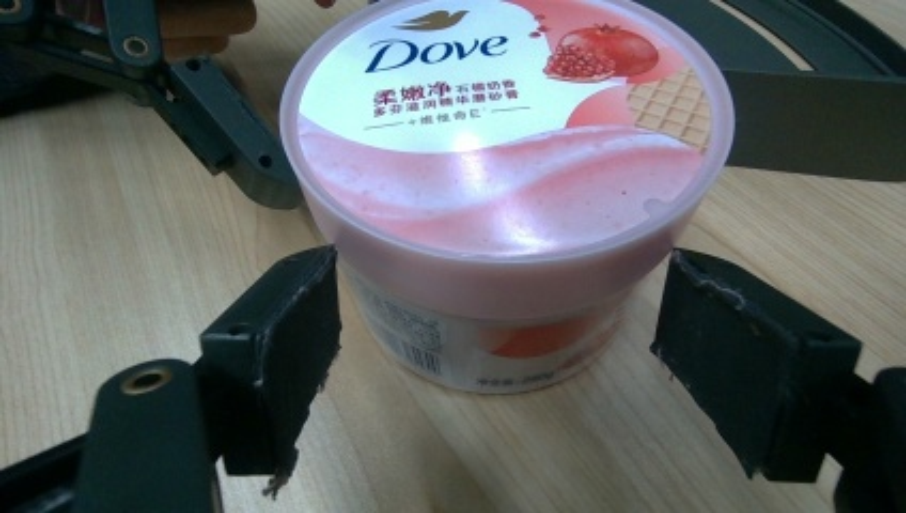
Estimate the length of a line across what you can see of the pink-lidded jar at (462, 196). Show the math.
Actual size ≈ 6.6 cm
Opposite edges: (306, 196), (701, 196)
Apparent size = 701 − 306 = 395 px
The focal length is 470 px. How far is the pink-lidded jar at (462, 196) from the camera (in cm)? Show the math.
Depth = focal length × actual size / apparent size = 470 × 6.6 / 395 = 7.9 cm
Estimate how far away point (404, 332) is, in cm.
9.7
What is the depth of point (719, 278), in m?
0.08
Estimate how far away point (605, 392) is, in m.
0.13
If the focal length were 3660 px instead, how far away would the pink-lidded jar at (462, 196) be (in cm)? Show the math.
Depth = focal length × actual size / apparent size = 3660 × 6.6 / 395 = 61.2 cm
